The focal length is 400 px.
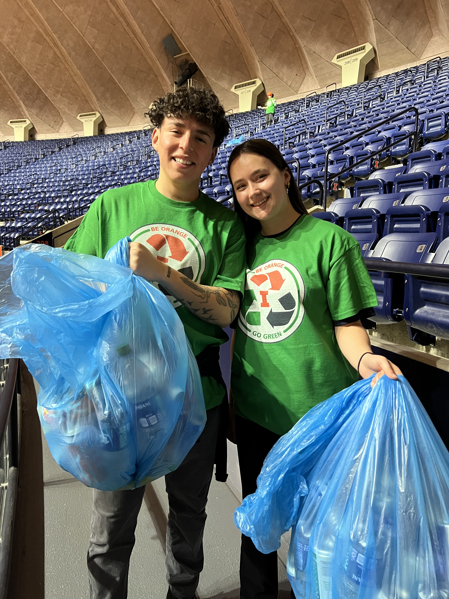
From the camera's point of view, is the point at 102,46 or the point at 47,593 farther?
the point at 102,46

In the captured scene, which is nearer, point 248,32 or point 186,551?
point 186,551

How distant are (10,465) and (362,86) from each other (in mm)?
18115

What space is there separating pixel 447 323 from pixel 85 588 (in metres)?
1.74

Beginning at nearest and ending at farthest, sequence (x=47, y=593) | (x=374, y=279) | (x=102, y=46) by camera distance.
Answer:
1. (x=47, y=593)
2. (x=374, y=279)
3. (x=102, y=46)

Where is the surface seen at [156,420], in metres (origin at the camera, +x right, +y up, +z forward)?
(-0.14, -0.24, 0.80)

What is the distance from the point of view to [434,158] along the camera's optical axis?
190 inches

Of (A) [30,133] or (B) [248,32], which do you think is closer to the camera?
(B) [248,32]

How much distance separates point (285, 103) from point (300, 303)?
20.3 m

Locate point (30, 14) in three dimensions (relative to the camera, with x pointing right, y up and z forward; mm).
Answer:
(-10127, 14898, 20859)

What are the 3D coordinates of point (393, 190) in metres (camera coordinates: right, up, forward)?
(1.86, 1.20, 4.40)

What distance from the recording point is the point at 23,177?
18031 mm

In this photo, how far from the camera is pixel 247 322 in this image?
1174mm

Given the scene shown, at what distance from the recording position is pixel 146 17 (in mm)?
20188

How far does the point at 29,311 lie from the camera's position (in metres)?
0.79

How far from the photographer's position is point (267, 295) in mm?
1140

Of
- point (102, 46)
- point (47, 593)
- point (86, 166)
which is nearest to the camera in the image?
point (47, 593)

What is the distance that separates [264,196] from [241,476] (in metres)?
0.86

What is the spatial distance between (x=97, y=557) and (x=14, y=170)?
74.4ft

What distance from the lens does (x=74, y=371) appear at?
0.79 meters

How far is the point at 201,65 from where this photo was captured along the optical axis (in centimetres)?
2100

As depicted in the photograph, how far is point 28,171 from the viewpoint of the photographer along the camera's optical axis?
19.1m

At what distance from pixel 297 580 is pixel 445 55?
1966 centimetres
